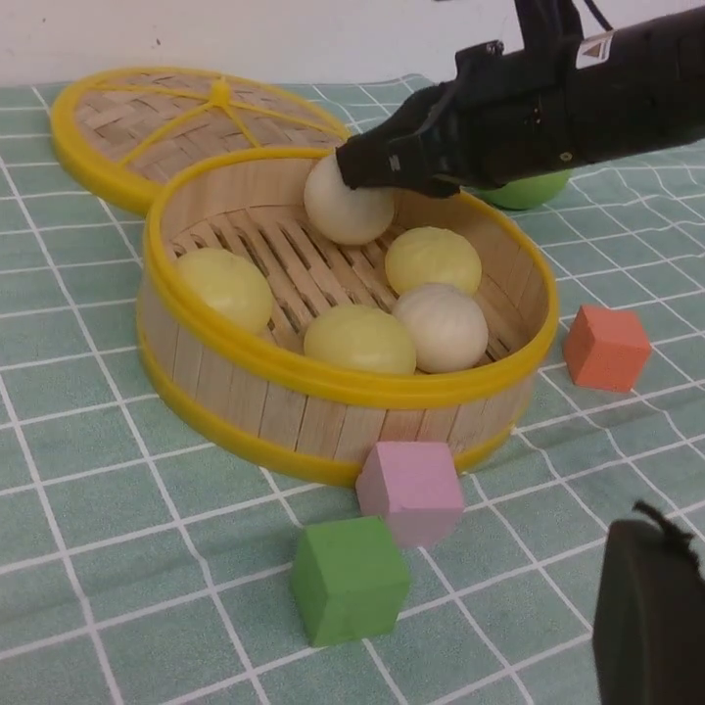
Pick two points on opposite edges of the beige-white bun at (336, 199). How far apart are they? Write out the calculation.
Physical span ≈ 5.5 cm
Endpoints: (307, 181), (386, 230)
Span in pixels = √((386 − 307)² + (230 − 181)²) = 93 px
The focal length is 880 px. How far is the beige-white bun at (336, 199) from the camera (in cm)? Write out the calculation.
Depth = focal length × physical span ÷ span in pixels = 880 × 5.5 ÷ 93 = 52.0 cm
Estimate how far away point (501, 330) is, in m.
0.494
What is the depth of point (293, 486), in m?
0.407
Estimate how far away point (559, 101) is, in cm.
39.6
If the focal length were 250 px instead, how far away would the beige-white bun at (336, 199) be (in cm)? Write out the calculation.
Depth = focal length × physical span ÷ span in pixels = 250 × 5.5 ÷ 93 = 14.8 cm
